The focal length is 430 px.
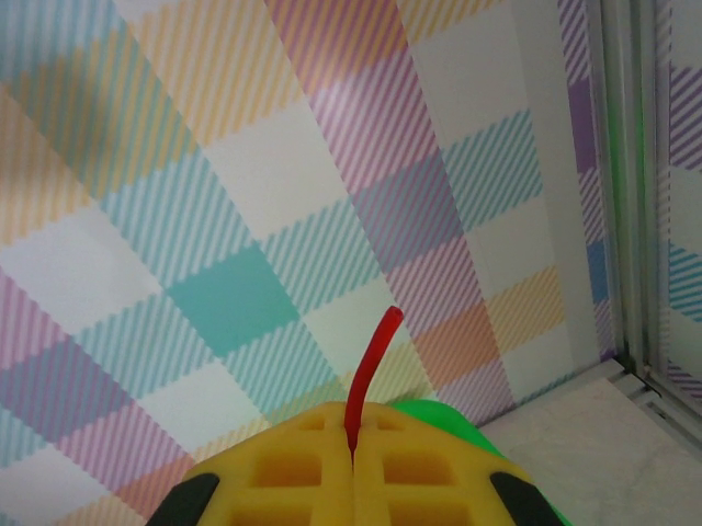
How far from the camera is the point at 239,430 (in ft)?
1.473

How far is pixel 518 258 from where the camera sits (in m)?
0.444

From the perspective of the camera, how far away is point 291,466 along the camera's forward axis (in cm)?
7.2

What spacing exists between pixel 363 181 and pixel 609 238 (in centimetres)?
28.7

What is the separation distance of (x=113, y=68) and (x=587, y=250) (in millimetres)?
468

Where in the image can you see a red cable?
(369, 367)

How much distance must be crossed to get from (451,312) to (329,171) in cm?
20.4

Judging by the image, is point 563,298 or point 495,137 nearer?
point 495,137

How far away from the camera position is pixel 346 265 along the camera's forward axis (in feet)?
1.298

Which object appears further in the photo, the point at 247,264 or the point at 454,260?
the point at 454,260

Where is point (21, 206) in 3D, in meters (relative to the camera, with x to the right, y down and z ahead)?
(-0.233, -0.042, 0.306)

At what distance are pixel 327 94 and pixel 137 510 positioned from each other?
18.43 inches

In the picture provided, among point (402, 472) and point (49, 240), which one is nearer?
point (402, 472)

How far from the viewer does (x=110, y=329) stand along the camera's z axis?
36.4 cm

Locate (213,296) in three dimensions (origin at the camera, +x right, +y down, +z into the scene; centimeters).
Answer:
(-11.5, 2.8, 37.5)

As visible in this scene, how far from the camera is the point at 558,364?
0.535 metres

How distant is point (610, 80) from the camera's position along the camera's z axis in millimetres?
365

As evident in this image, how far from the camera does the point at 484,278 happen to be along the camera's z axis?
445 millimetres
